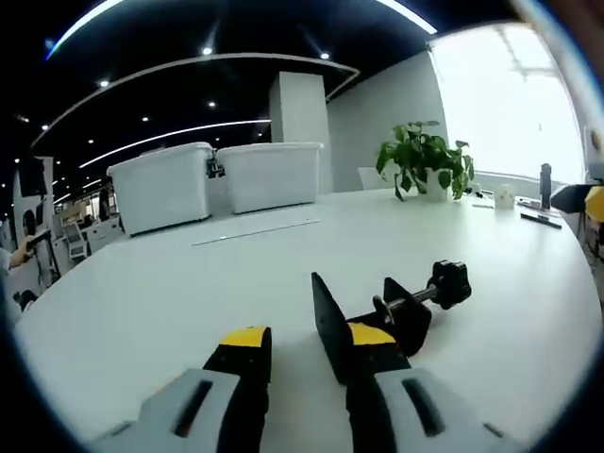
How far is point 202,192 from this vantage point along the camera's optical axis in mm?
623

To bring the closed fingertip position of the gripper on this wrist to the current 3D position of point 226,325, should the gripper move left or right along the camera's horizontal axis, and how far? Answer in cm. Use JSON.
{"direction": "left", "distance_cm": 6.5}

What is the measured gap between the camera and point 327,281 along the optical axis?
0.662 ft

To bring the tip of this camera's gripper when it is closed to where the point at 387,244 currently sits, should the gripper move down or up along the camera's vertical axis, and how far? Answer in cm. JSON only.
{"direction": "up", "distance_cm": 2.9}

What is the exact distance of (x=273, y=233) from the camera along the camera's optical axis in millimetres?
405

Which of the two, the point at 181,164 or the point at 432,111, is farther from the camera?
the point at 432,111

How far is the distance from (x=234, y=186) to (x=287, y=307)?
590 mm

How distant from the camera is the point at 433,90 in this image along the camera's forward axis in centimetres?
165.4

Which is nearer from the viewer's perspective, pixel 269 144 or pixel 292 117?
pixel 269 144

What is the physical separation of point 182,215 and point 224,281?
1.757ft

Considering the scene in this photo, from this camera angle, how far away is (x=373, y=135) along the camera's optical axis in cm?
298.0

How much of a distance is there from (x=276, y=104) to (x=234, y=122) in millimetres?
2320

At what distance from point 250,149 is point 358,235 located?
49.1cm

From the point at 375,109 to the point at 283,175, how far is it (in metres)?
3.004

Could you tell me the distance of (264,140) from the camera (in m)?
5.247

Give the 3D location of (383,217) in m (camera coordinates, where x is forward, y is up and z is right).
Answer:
(0.462, 0.032, 0.183)

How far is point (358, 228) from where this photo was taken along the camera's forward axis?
38.6 centimetres

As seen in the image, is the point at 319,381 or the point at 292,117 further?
the point at 292,117

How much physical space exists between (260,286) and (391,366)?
168 millimetres

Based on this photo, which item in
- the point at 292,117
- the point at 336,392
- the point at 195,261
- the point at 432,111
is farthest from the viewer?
the point at 292,117

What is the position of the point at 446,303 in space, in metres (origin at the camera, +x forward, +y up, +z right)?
(0.094, -0.044, 0.084)

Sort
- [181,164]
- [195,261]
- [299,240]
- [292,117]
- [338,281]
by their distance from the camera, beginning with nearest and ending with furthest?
1. [338,281]
2. [195,261]
3. [299,240]
4. [181,164]
5. [292,117]

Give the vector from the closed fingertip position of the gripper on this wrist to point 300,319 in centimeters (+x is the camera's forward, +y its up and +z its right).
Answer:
(2.2, -1.9, -0.4)

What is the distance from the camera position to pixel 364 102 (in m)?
2.937

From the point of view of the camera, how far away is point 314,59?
7.315ft

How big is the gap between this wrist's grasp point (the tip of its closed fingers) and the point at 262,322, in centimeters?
4.6

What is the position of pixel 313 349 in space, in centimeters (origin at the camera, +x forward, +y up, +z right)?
(11.4, -7.8, 0.3)
